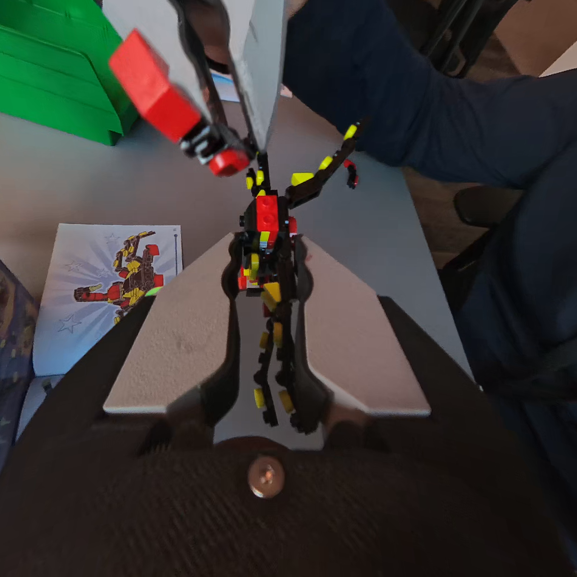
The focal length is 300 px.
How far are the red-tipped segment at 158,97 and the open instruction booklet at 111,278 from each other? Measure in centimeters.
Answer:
I get 22.9 cm.
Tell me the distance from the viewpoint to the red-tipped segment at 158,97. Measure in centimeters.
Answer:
About 5.3 cm from the camera.
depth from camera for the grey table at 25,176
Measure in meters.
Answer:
Roughly 0.259 m from the viewpoint.
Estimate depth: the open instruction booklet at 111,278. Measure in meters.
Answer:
Somewhere near 0.245 m.
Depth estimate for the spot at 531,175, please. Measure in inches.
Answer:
It's about 13.2 in away.
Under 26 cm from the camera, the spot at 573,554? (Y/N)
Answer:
N
